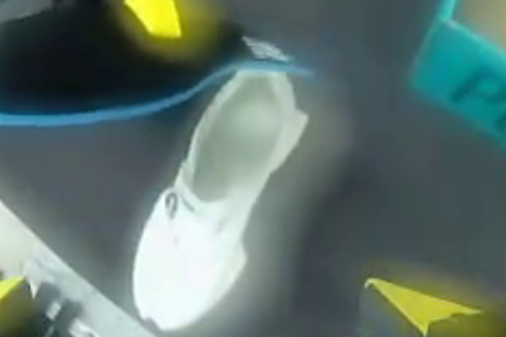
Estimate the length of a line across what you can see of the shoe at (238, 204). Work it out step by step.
Actual size ≈ 26.6 cm
Edges: (176, 329), (294, 94)
Apparent size = √((294 - 176)² + (329 - 94)²) = 263 px
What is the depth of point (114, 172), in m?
0.54
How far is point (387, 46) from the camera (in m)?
0.51
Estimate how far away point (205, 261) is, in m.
0.42
